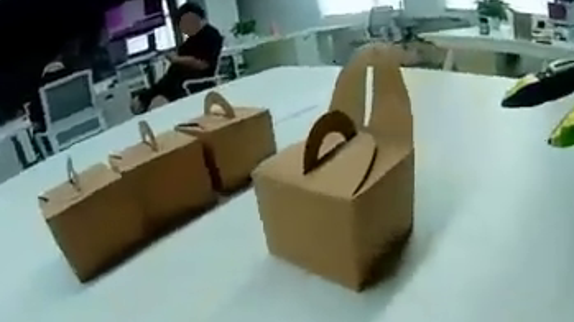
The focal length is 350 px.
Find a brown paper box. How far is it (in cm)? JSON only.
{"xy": [236, 135], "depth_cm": 42.1}
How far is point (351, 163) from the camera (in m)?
0.246
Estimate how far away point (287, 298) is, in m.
0.262
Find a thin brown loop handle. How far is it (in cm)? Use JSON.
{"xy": [334, 122], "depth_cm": 26.6}
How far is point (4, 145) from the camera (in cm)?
222.8
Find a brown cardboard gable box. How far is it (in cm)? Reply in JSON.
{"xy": [334, 204], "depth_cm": 22.6}
